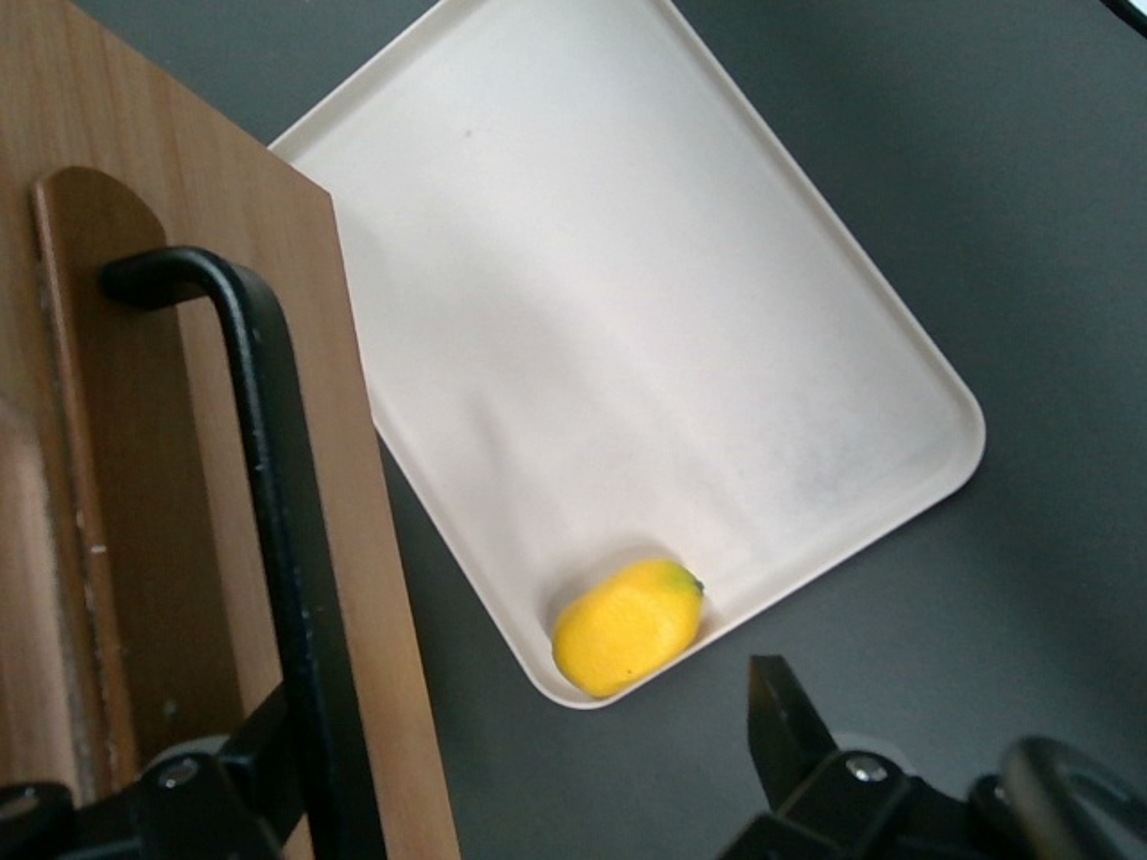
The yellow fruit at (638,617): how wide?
49 mm

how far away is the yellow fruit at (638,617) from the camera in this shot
333 mm

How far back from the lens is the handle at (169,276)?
133 mm

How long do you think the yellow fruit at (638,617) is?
82 mm

